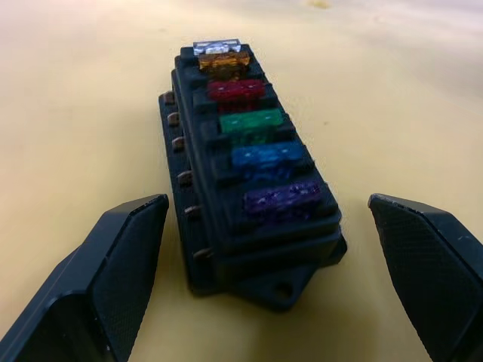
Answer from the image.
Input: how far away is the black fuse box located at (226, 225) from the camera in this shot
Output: 7.9 cm.
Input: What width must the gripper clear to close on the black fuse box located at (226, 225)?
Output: 5.0 cm.
